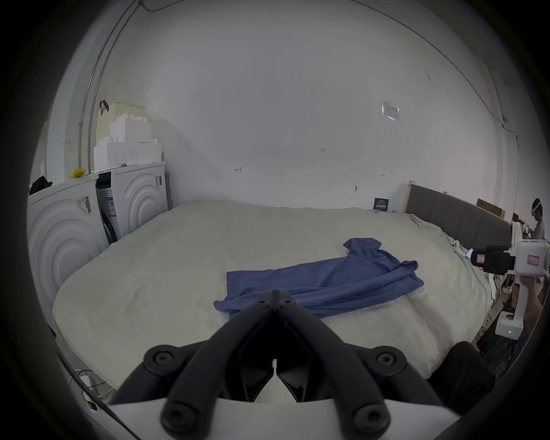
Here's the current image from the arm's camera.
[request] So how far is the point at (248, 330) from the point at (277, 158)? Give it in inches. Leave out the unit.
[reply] 48.5
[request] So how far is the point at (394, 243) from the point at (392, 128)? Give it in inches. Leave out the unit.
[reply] 44.8
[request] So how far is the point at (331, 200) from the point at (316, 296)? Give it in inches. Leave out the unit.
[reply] 42.0
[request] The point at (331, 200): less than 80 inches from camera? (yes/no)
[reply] Yes.
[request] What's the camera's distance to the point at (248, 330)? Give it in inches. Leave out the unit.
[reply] 2.6
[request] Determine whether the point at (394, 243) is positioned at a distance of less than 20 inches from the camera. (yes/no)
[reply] No.
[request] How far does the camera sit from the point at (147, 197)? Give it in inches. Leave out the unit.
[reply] 34.5
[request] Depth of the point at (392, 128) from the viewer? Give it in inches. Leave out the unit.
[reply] 42.5
